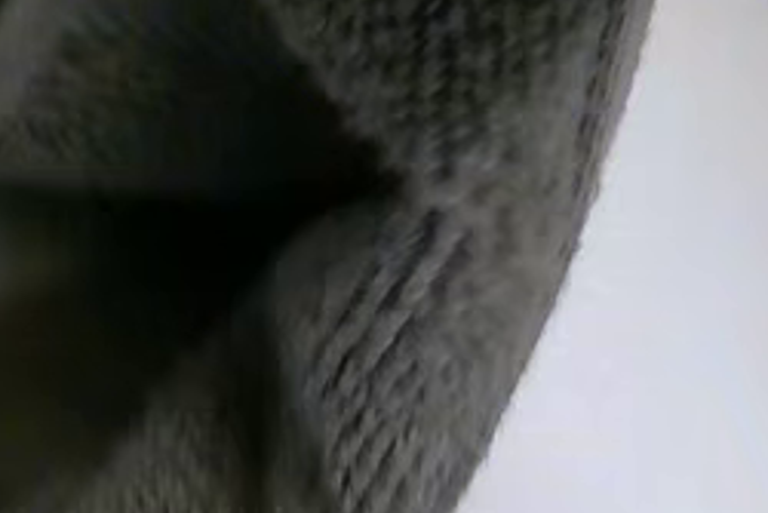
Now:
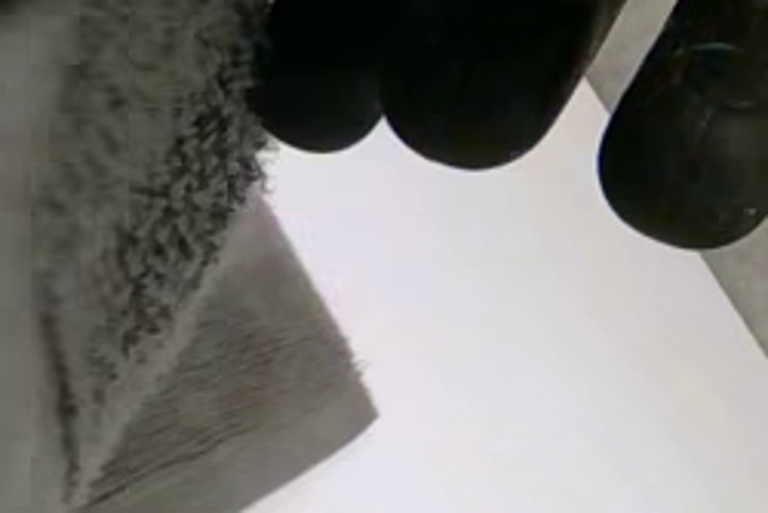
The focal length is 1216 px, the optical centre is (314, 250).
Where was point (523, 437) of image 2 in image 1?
out of view
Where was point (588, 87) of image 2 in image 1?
out of view
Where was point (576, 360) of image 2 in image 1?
out of view
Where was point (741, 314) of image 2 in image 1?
out of view
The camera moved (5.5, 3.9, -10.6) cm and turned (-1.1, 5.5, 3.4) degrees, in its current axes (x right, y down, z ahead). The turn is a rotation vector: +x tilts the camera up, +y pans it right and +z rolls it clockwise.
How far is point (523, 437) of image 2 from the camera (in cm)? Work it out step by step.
In image 1: out of view, so can't triangulate
Estimated depth ≈ 47.8 cm
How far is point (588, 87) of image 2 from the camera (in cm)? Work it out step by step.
In image 1: out of view, so can't triangulate
Estimated depth ≈ 71.9 cm
